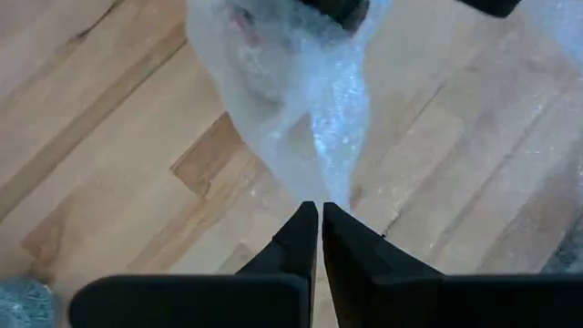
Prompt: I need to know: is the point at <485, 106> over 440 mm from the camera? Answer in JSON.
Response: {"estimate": false}

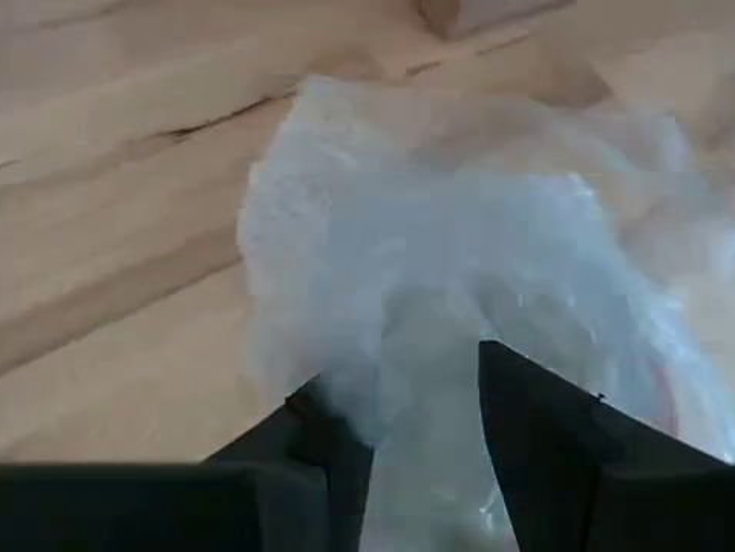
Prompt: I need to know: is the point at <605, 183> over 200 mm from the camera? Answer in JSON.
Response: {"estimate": true}

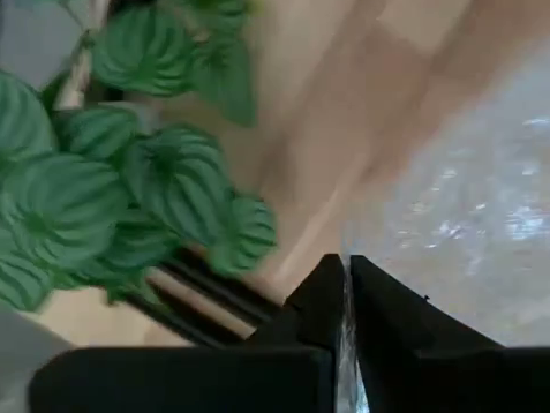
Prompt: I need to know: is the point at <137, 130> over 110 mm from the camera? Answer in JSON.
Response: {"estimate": true}

